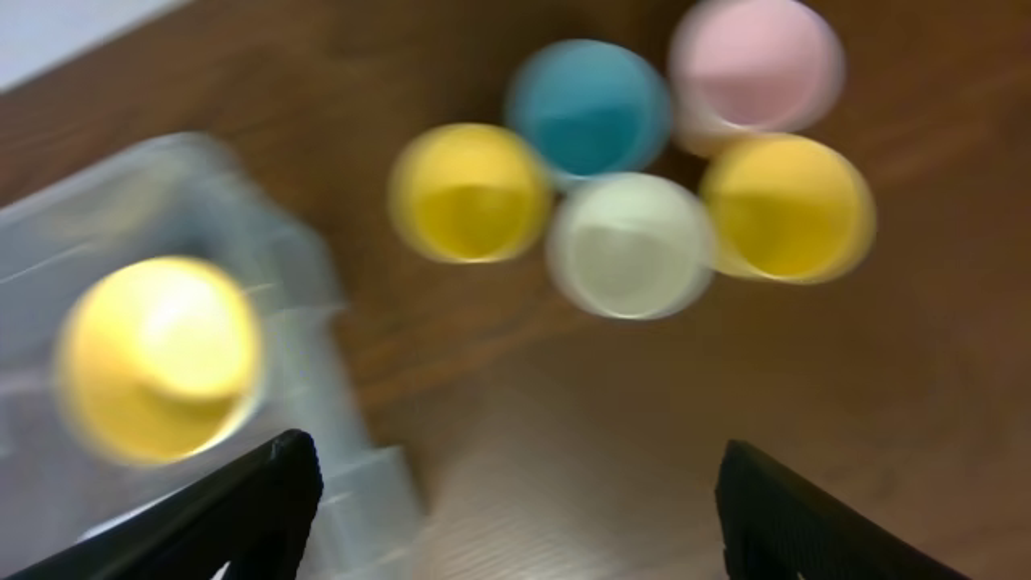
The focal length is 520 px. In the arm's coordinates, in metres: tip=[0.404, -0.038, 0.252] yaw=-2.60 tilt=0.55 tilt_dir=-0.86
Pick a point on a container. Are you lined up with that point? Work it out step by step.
Container: at (632, 232)
Where the gripper would land: (550, 382)
Offset right in the image ≈ 0.046 m
Offset up in the image ≈ 0.084 m
Image right, in the arm's axes = (cos(yaw), sin(yaw)) = (cos(-2.60), sin(-2.60)) = (-0.857, -0.516)
Image up, in the arm's axes = (-sin(yaw), cos(yaw)) = (0.516, -0.857)
Move = offset right * image right + offset up * image up = 0.046 * (-0.857, -0.516) + 0.084 * (0.516, -0.857) = (0.004, -0.096) m
Goal = tip + move = (0.404, -0.038) + (0.004, -0.096) = (0.408, -0.134) m
Length of the move = sqrt(0.004^2 + (-0.096)^2) = 0.096 m
Lined up (within 0.02 m)? 0.096 >= 0.02, so no
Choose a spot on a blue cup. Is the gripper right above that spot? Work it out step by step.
Blue cup: at (588, 97)
Where the gripper would land: (550, 382)
Offset right in the image ≈ 0.024 m
Offset up in the image ≈ 0.162 m
Image right, in the arm's axes = (cos(yaw), sin(yaw)) = (cos(-2.60), sin(-2.60)) = (-0.857, -0.516)
Image up, in the arm's axes = (-sin(yaw), cos(yaw)) = (0.516, -0.857)
Move = offset right * image right + offset up * image up = 0.024 * (-0.857, -0.516) + 0.162 * (0.516, -0.857) = (0.063, -0.151) m
Goal = tip + move = (0.404, -0.038) + (0.063, -0.151) = (0.467, -0.189) m
Length of the move = sqrt(0.063^2 + (-0.151)^2) = 0.164 m
Lined up (within 0.02 m)? 0.164 >= 0.02, so no
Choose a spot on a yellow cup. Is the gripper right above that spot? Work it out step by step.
Yellow cup: at (471, 195)
Where the gripper would land: (550, 382)
Offset right in the image ≈ -0.044 m
Offset up in the image ≈ 0.109 m
Image right, in the arm's axes = (cos(yaw), sin(yaw)) = (cos(-2.60), sin(-2.60)) = (-0.857, -0.516)
Image up, in the arm's axes = (-sin(yaw), cos(yaw)) = (0.516, -0.857)
Move = offset right * image right + offset up * image up = -0.044 * (-0.857, -0.516) + 0.109 * (0.516, -0.857) = (0.094, -0.071) m
Goal = tip + move = (0.404, -0.038) + (0.094, -0.071) = (0.498, -0.109) m
Length of the move = sqrt(0.094^2 + (-0.071)^2) = 0.118 m
Lined up (within 0.02 m)? 0.118 >= 0.02, so no
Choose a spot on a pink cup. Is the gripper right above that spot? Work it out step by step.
Pink cup: at (757, 62)
Where the gripper would land: (550, 382)
Offset right in the image ≈ 0.115 m
Offset up in the image ≈ 0.178 m
Image right, in the arm's axes = (cos(yaw), sin(yaw)) = (cos(-2.60), sin(-2.60)) = (-0.857, -0.516)
Image up, in the arm's axes = (-sin(yaw), cos(yaw)) = (0.516, -0.857)
Move = offset right * image right + offset up * image up = 0.115 * (-0.857, -0.516) + 0.178 * (0.516, -0.857) = (-0.007, -0.212) m
Goal = tip + move = (0.404, -0.038) + (-0.007, -0.212) = (0.397, -0.250) m
Length of the move = sqrt((-0.007)^2 + (-0.212)^2) = 0.212 m
Lined up (within 0.02 m)? 0.212 >= 0.02, so no
